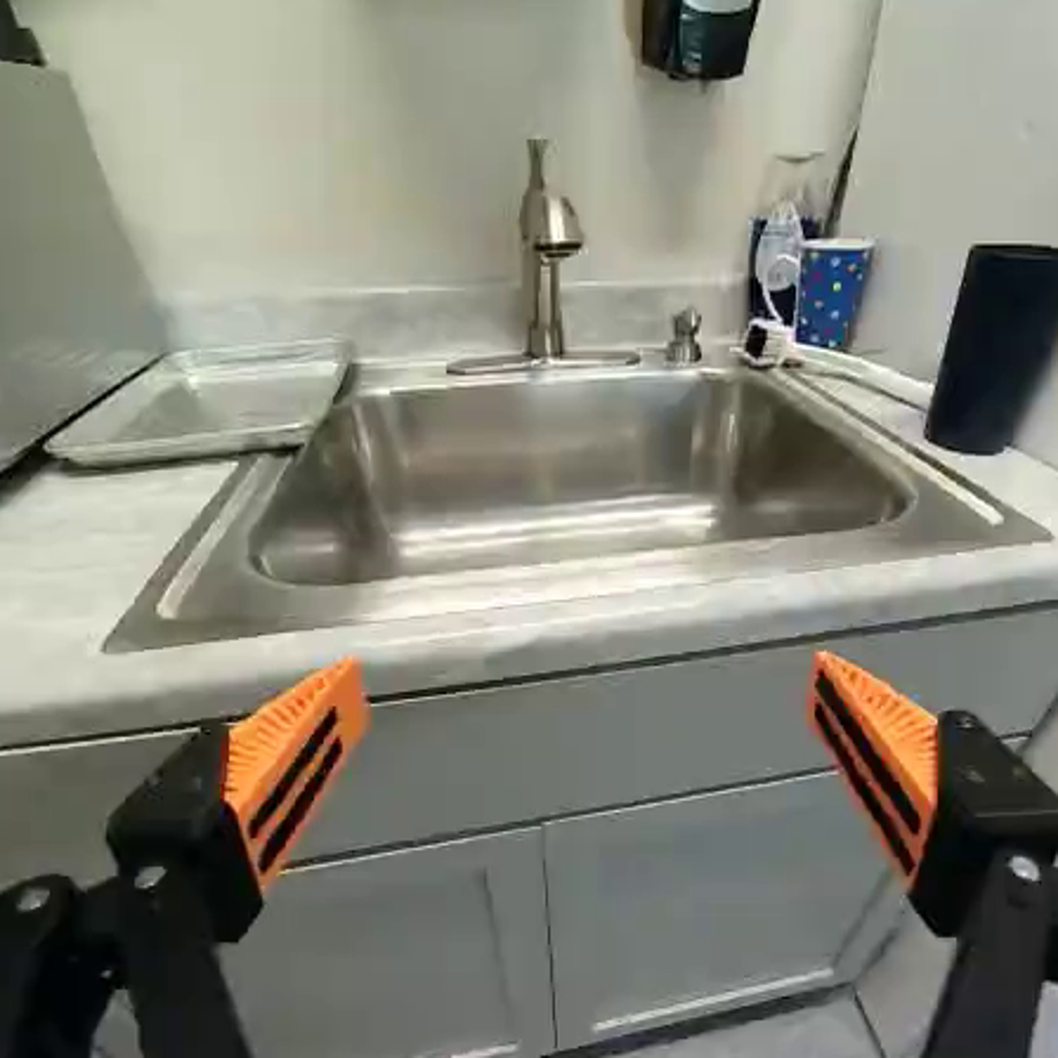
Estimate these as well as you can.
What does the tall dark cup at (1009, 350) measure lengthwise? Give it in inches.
6.8 in.

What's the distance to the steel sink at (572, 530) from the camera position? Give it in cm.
78.3 cm.

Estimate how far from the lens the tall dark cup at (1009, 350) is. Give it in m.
0.472 m.

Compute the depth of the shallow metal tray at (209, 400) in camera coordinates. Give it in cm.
67.5 cm.

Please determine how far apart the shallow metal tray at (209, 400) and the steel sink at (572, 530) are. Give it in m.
0.476 m.

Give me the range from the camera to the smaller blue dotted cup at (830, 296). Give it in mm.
711 mm.

